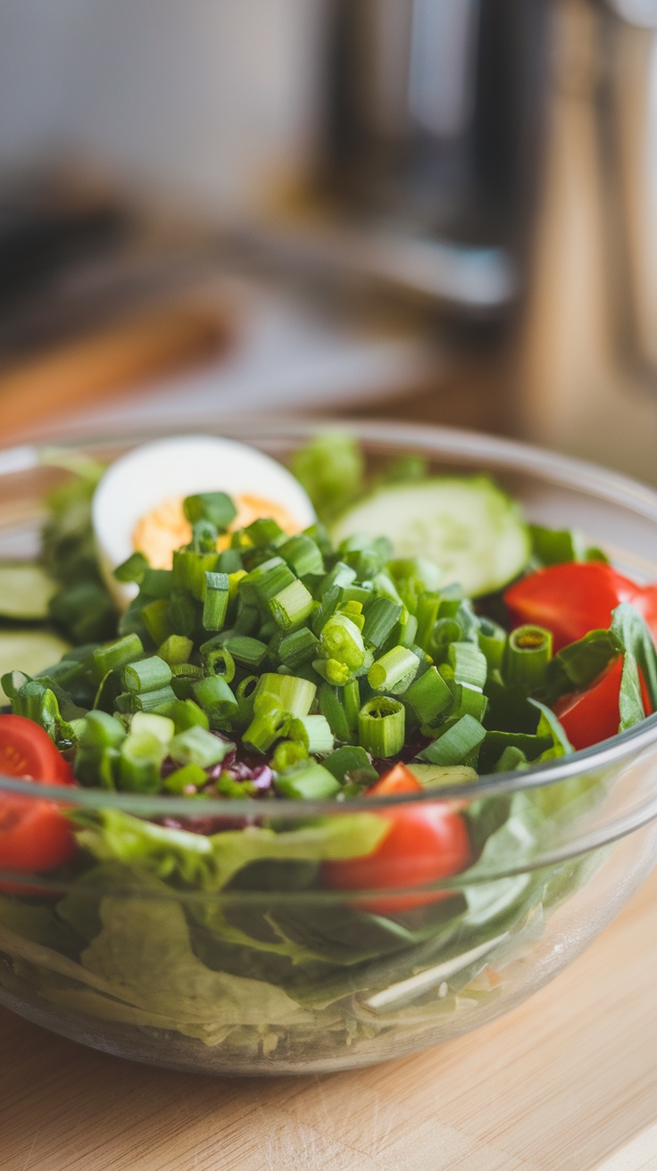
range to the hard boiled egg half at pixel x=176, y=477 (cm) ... 41.1
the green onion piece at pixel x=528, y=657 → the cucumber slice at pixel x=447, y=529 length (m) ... 0.066
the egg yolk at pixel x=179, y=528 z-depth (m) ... 0.402
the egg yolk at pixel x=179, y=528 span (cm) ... 3.7
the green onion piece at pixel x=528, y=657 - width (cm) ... 0.8
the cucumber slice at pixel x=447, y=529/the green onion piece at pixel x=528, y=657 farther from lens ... cucumber slice
